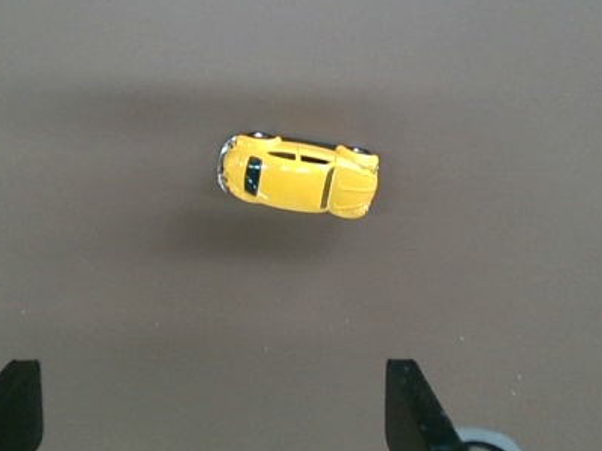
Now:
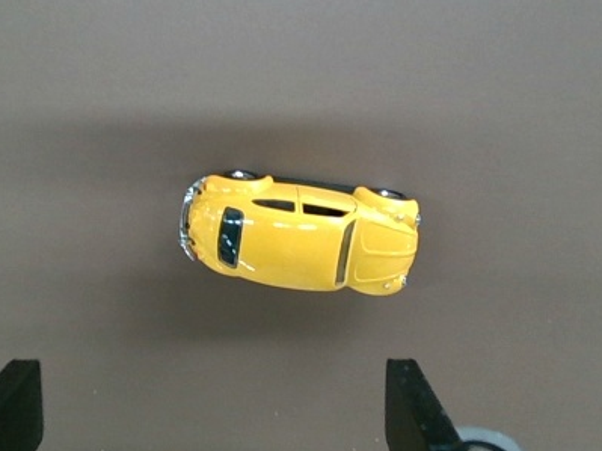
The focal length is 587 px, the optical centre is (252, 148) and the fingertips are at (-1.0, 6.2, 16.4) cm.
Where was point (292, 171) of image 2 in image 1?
[294, 134]
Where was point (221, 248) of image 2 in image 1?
[245, 184]
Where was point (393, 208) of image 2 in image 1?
[360, 160]
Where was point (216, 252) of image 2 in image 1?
[242, 187]
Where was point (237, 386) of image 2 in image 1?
[250, 281]
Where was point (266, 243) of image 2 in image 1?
[276, 181]
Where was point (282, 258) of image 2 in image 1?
[287, 191]
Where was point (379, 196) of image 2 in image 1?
[352, 152]
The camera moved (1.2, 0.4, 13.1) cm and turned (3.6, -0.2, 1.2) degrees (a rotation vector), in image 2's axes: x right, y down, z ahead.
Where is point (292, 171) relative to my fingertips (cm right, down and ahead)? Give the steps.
In image 1: (294, 134)
Lens distortion: small
Corrected for the turn = (294, 134) rotated by (-3.6, 0.2, -1.2) degrees = (296, 170)
Disparity in x = 296 - 292 = 4 px, too small to triangulate
Depth by eye: about 27.7 cm
Right of the camera = (x - centre x) * depth / focal length = (292 - 252) * 27.7 / 587 = 1.9 cm
Down from the camera = (y - centre y) * depth / focal length = (171 - 148) * 27.7 / 587 = 1.1 cm
From the fingertips = (right, down, depth) - fingertips = (1.9, 1.1, 27.7) - (-1.0, 6.2, 16.4) = (2.9, -5.1, 11.3) cm
Is that point where the fingertips would close? no
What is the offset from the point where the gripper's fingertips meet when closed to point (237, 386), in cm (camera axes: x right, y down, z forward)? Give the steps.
In image 1: (250, 281)
Lens distortion: small
Corrected for the turn = (250, 281) rotated by (-3.6, 0.2, -1.2) degrees = (255, 320)
Disparity in y = 320 - 386 = -66 px
Pixels from centre = 320 - 148 = 172 px
Depth = (focal length * move down - pixels from centre * move ahead) / disparity = (587 * 0.4 - 172 * 13.1) / (-66) = (234.8 - 2253.2) / (-66) = -2018.4 / (-66) = 30.6 cm
Right of the camera = (x - centre x) * depth / focal length = (237 - 252) * 30.6 / 587 = -0.8 cm
Down from the camera = (y - centre y) * depth / focal length = (386 - 148) * 30.6 / 587 = 12.4 cm
From the fingertips = (right, down, depth) - fingertips = (-0.8, 12.4, 30.6) - (-1.0, 6.2, 16.4) = (0.2, 6.2, 14.2) cm
Is that point where the fingertips would close? no
